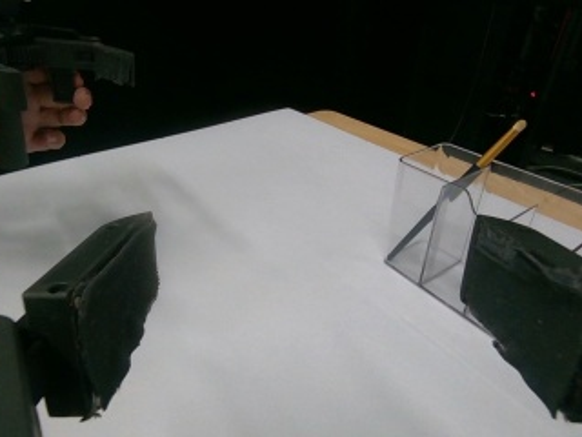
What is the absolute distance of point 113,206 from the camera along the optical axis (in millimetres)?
444

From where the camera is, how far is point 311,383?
0.260 meters

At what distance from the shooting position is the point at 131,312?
85 mm

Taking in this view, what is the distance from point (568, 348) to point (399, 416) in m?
0.209

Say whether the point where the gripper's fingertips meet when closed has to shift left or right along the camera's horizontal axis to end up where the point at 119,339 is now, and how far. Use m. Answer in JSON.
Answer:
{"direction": "left", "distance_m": 0.038}

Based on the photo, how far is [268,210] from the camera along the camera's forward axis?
1.443 feet

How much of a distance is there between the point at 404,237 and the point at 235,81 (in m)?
1.092

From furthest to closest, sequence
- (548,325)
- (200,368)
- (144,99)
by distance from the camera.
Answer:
(144,99)
(200,368)
(548,325)

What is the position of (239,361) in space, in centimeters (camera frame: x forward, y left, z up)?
(27.3, 3.6, -9.9)

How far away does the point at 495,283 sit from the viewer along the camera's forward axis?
76 mm

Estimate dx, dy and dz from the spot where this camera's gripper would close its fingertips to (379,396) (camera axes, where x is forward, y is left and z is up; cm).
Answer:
(14.0, -5.3, -10.6)

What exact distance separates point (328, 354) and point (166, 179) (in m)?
0.323

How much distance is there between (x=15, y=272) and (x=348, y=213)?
330 millimetres

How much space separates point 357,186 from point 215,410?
31.8cm

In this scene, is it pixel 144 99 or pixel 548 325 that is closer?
pixel 548 325

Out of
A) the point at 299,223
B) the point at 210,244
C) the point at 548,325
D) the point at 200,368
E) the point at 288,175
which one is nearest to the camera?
the point at 548,325

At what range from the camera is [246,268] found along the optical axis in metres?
0.356

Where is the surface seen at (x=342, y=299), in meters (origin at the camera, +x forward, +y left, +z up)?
(0.326, -0.042, -0.066)

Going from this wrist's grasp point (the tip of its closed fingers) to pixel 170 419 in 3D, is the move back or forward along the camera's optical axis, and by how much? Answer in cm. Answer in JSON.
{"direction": "forward", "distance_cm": 12.4}

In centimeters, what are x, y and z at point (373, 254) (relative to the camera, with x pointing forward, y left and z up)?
(37.7, -7.7, -3.3)

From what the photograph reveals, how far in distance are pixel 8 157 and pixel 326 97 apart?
1348mm

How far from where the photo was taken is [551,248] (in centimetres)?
6.9

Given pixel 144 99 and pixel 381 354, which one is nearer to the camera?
pixel 381 354

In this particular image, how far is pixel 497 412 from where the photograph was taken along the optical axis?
24.5cm

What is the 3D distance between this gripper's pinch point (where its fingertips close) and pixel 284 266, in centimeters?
24.9

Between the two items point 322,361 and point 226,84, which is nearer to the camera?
point 322,361

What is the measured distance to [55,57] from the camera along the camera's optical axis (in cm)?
29.6
